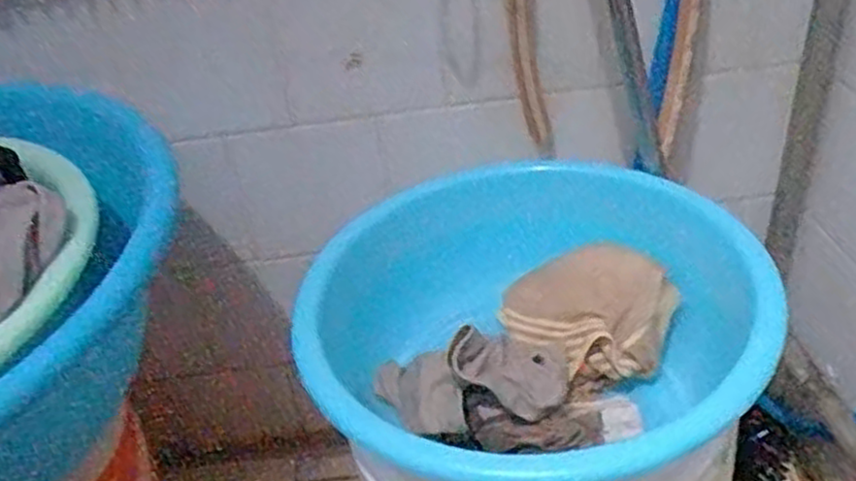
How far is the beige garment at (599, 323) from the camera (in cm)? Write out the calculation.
Opposite edges: (498, 315), (673, 314)
Physical span ≈ 14.1 cm
Span in the image = √((673 − 498)² + (315 − 314)²) = 175 px
Focal length ≈ 760 px
Depth = focal length × physical span / span in the image = 760 × 14.1 / 175 = 61.2 cm
